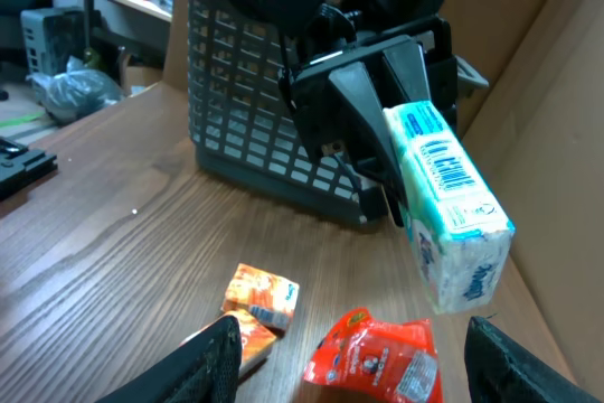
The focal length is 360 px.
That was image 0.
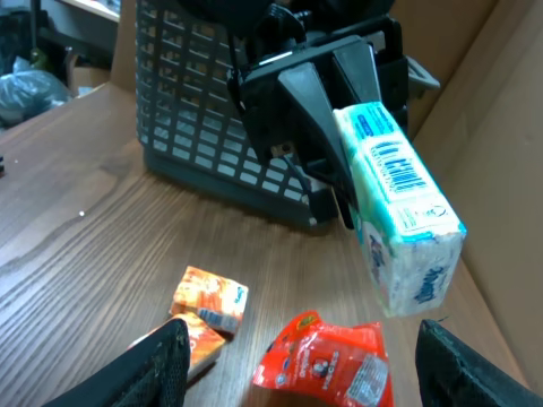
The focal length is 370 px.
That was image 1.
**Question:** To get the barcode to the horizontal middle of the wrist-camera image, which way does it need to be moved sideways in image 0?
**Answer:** Left

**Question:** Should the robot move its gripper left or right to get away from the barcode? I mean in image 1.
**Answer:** Left

